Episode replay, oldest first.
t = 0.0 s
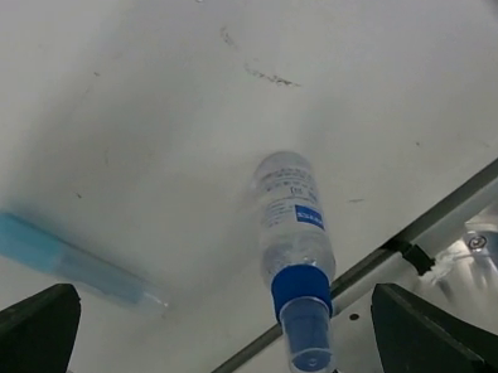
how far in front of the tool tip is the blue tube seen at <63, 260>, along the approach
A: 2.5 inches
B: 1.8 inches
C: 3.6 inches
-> C: 3.6 inches
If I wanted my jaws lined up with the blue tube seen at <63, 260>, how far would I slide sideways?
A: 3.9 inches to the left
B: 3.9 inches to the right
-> A: 3.9 inches to the left
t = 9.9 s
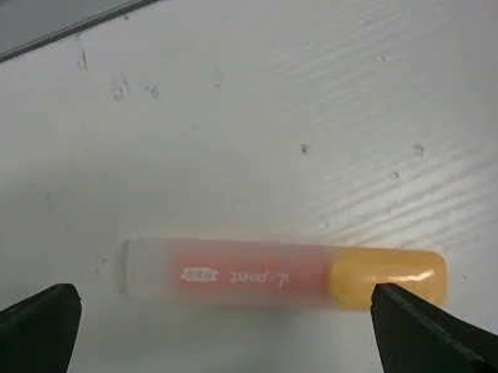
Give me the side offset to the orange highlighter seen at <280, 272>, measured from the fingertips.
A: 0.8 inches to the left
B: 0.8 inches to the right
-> B: 0.8 inches to the right
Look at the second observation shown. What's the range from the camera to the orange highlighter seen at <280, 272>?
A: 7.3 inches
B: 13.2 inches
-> A: 7.3 inches
